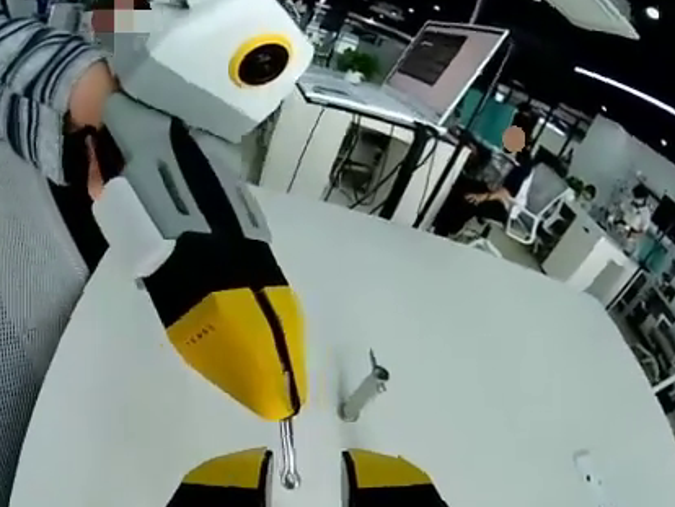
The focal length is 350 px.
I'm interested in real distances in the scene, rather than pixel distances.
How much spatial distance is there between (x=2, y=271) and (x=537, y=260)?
3.85 m

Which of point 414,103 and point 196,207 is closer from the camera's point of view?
point 196,207

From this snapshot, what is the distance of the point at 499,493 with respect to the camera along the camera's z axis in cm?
24.1

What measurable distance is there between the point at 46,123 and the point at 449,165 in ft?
6.12

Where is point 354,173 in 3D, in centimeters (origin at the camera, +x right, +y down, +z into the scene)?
(15.0, -65.4, 278.1)

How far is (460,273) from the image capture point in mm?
551

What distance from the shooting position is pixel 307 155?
2043 mm

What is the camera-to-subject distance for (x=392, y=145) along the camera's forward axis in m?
2.26

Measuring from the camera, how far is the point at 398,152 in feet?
6.88

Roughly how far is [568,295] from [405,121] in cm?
58.4

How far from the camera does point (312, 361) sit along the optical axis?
0.29 metres

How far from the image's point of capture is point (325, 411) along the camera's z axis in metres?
0.26

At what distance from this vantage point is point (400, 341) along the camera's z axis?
0.36 metres

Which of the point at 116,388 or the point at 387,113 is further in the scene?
the point at 387,113

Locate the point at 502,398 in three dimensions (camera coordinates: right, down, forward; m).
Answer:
(0.200, 0.160, 0.346)

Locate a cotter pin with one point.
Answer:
[289,455]

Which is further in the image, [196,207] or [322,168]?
[322,168]

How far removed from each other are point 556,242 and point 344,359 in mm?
3497
